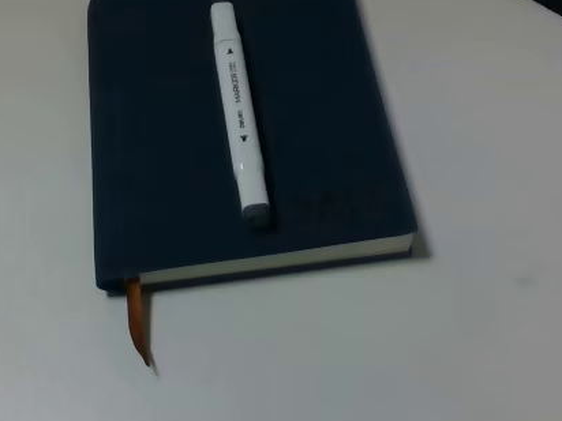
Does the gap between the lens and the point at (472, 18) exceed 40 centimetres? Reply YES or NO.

YES

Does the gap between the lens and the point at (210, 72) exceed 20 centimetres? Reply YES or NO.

YES

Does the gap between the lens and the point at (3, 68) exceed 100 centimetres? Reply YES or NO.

NO

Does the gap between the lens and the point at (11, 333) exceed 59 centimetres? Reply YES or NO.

NO

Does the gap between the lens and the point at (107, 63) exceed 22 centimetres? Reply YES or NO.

YES

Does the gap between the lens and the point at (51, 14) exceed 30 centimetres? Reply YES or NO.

YES

